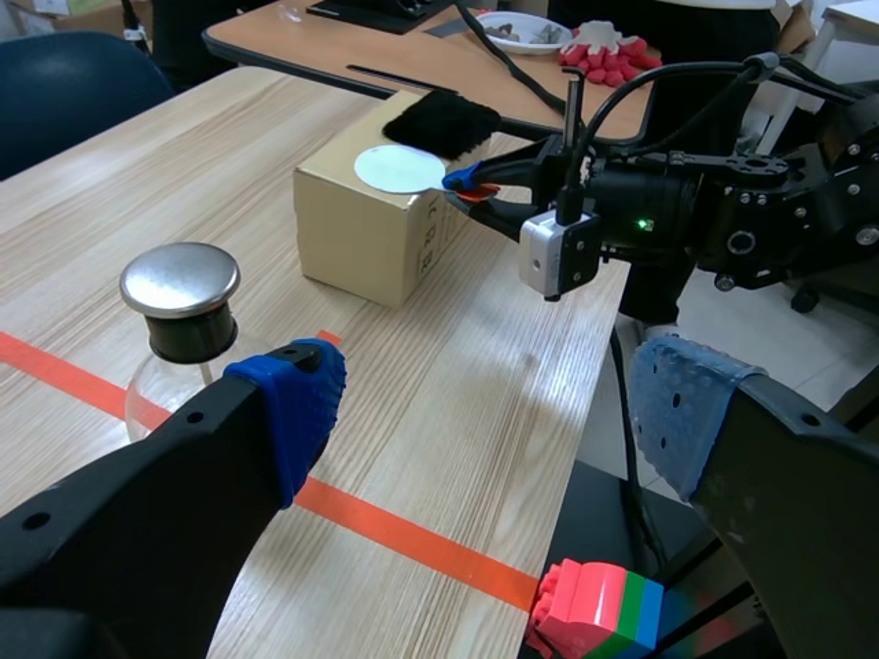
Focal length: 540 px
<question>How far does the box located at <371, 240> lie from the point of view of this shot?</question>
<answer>41.7 centimetres</answer>
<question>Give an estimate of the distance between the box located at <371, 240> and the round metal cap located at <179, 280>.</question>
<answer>19.8 centimetres</answer>
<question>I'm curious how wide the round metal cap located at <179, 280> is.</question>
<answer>4.9 centimetres</answer>
